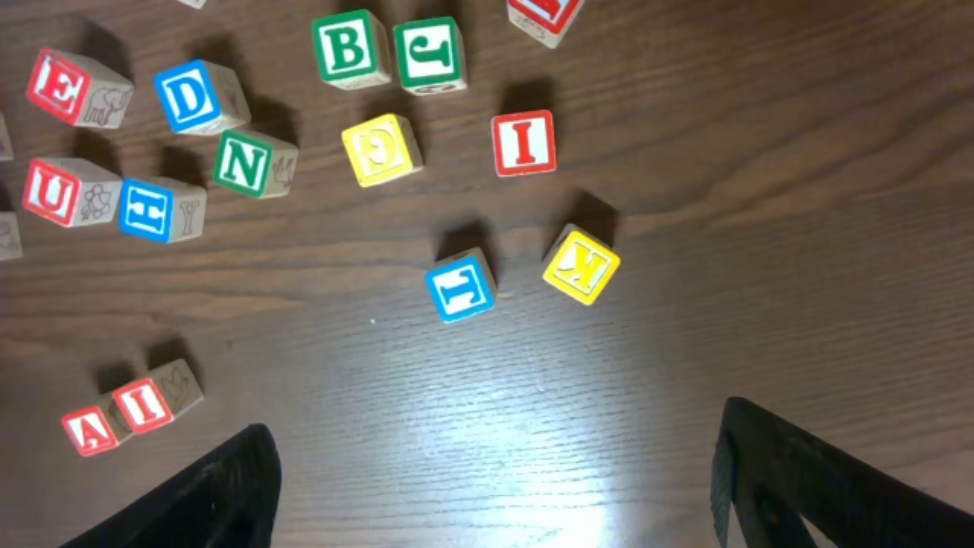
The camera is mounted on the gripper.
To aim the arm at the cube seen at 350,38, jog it 0.066 meters to the left and 0.075 meters up.
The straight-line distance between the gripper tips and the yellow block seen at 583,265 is 0.174 meters.
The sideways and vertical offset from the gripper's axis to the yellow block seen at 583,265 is 0.051 meters to the right and 0.032 meters down.
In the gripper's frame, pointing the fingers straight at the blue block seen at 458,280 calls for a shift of 0.014 meters to the left and 0.043 meters down.
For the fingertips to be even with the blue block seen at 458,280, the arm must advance 0.166 meters.
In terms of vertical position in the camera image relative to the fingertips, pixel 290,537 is further down.
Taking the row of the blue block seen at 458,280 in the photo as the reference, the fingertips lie below it.
